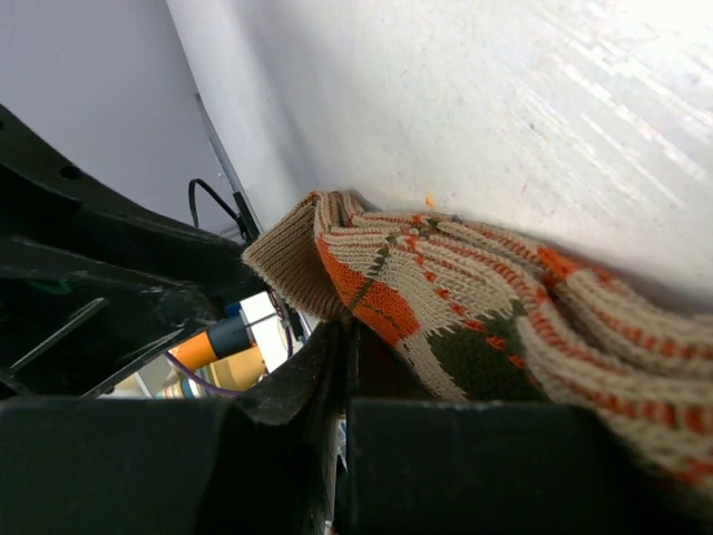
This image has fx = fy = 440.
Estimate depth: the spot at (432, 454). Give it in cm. 3.1 centimeters
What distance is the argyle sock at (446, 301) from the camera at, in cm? 6.9 centimeters
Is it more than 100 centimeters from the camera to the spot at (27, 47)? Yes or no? No
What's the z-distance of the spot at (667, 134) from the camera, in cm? 3.5 centimeters
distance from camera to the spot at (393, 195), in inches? 3.6 inches
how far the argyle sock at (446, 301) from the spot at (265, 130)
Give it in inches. 6.4 inches
